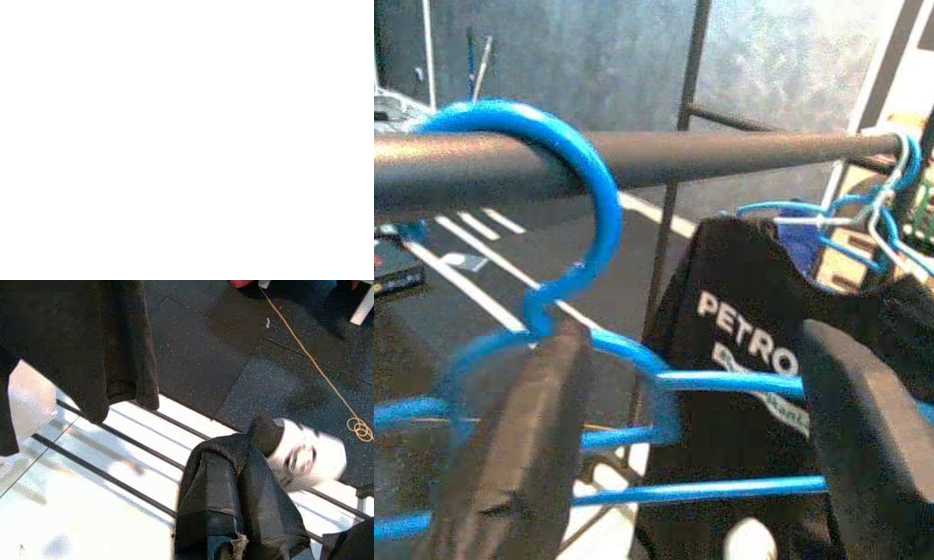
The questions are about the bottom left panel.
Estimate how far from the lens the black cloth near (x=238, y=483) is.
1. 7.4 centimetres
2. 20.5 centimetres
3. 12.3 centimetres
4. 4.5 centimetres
1.
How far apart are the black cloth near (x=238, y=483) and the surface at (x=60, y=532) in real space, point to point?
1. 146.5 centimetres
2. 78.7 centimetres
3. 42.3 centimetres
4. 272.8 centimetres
2.
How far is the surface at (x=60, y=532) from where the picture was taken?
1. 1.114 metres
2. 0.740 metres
2.
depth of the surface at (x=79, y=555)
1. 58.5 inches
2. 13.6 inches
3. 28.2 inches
3.
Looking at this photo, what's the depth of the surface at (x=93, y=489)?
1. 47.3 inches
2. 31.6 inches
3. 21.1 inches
2.
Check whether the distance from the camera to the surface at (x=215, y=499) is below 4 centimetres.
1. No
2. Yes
1.
